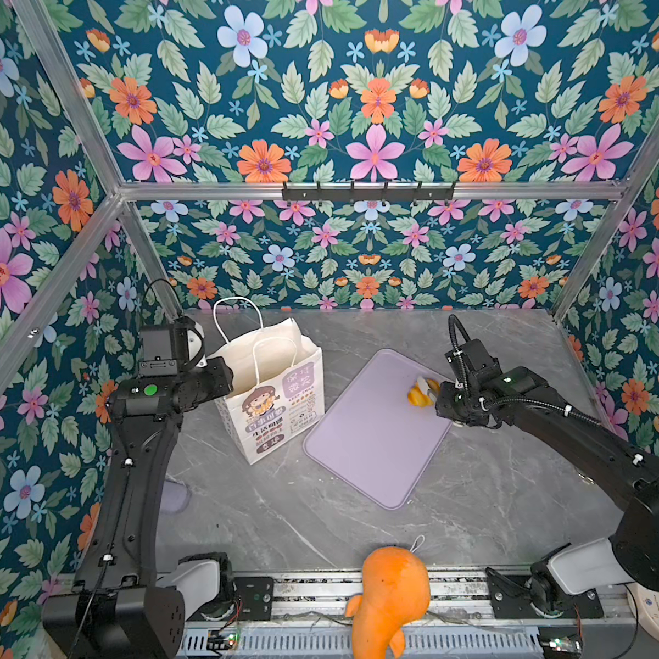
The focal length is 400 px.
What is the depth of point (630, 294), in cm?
96.4
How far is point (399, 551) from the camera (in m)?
0.750
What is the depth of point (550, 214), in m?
1.015
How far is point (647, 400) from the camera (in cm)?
92.3
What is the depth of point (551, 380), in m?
1.080
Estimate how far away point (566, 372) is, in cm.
110.0
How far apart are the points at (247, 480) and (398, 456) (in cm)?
34.8
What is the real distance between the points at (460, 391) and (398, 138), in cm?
55.6
